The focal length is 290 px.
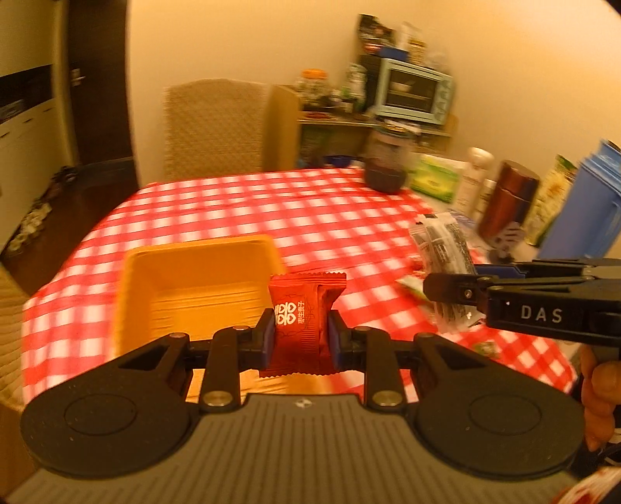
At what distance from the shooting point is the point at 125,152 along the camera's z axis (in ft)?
8.511

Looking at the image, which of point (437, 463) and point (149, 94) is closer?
point (437, 463)

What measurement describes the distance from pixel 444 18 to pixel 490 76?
1.632ft

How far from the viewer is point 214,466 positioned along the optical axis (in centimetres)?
3.9

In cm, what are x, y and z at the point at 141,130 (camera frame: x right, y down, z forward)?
(-82.2, -58.6, 122.8)

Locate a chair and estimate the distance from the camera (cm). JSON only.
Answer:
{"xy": [214, 128], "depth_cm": 115.1}

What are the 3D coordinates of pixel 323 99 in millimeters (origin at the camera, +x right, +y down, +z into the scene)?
(102, -681, 1238)

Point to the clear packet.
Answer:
[443,240]

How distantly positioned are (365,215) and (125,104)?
2890 mm

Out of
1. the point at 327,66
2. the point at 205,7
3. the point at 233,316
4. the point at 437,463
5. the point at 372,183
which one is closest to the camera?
the point at 437,463

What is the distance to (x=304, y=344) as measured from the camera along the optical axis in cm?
13.5

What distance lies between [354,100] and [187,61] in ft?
2.788

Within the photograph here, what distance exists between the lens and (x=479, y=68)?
103.8 cm

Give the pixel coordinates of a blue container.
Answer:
(586, 209)

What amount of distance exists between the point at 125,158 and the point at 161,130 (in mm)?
1849

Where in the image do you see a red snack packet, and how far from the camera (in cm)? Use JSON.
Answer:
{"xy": [303, 322], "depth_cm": 13.8}

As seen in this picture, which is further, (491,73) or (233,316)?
(491,73)

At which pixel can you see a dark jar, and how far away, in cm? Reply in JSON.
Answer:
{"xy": [388, 163], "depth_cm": 68.0}

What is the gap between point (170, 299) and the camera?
385 mm

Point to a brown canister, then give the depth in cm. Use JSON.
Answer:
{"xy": [509, 202], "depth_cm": 53.5}

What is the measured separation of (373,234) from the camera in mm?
571

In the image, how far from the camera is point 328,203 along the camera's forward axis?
2.133ft

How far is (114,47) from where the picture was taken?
6.210 ft
